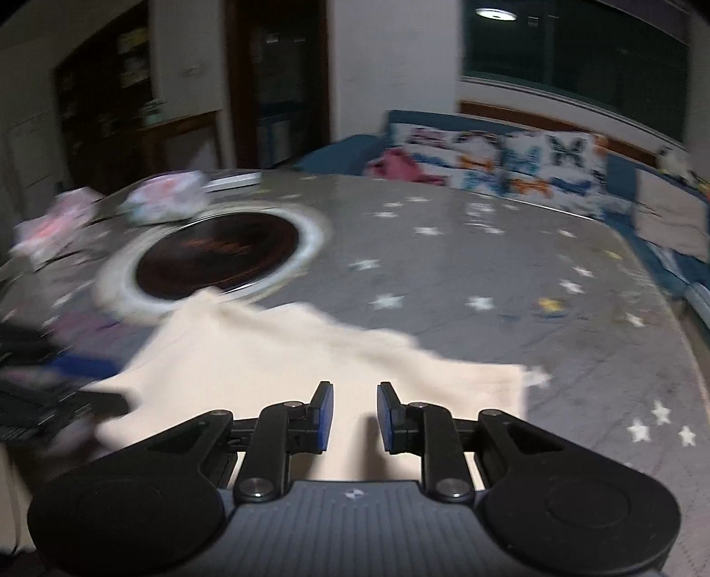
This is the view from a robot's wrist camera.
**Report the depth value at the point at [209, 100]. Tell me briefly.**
Somewhere near 2.08 m.

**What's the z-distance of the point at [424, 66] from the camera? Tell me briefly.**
I'd estimate 1.61 m.

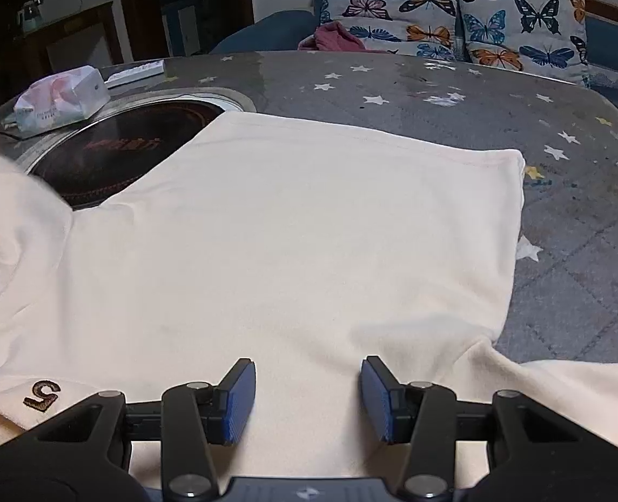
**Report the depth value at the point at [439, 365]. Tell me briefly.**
Somewhere near 0.14 m.

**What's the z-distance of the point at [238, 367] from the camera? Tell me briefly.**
I'd estimate 0.13 m.

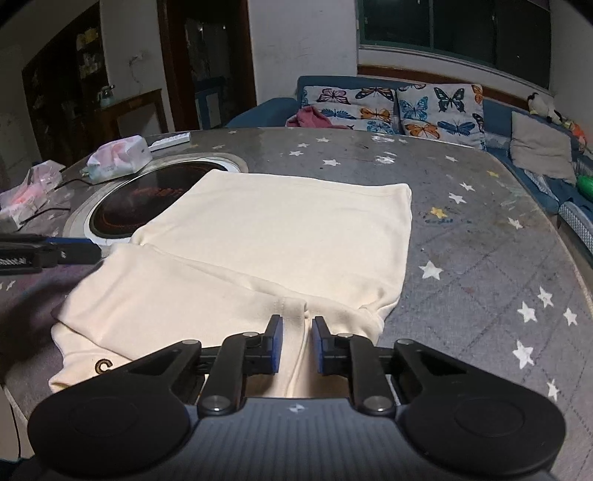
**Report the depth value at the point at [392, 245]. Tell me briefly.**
Somewhere near 0.23 m.

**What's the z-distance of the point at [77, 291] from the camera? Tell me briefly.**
I'd estimate 0.19 m.

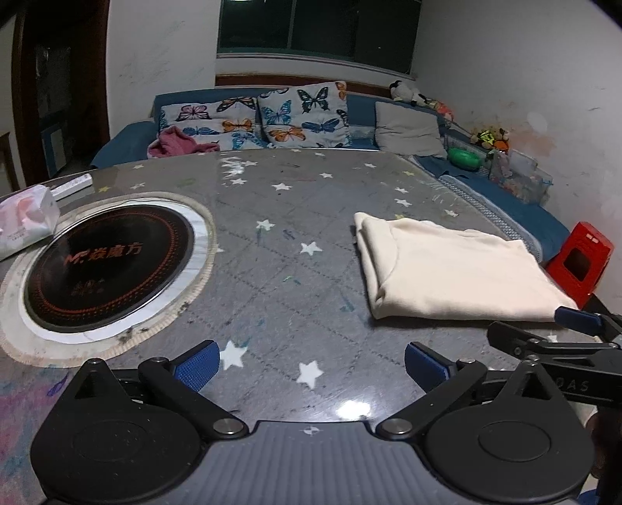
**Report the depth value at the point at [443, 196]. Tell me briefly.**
Somewhere near 0.49 m.

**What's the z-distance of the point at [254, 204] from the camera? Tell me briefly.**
I'd estimate 0.38 m.

